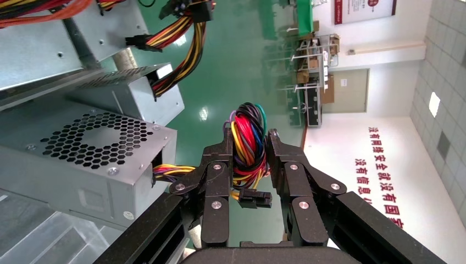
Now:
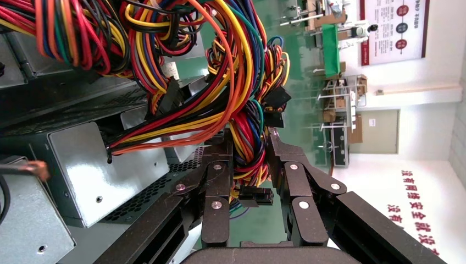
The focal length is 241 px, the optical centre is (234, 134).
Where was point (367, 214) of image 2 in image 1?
on the gripper
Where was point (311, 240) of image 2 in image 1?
on the gripper
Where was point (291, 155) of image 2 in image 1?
on the gripper
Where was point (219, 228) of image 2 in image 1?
on the gripper
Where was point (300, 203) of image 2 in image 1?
on the gripper
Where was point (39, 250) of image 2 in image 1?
out of view
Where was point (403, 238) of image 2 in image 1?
on the gripper
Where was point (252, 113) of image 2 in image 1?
moved
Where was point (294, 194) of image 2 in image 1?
on the gripper
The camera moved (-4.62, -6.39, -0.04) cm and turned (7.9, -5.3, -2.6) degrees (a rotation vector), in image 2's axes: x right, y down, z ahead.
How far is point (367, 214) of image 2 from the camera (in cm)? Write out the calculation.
In image 1: it moves with the camera, so can't triangulate
Depth ≈ 8.8 cm
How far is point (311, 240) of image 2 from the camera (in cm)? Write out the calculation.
In image 1: it moves with the camera, so can't triangulate
Depth ≈ 7.7 cm
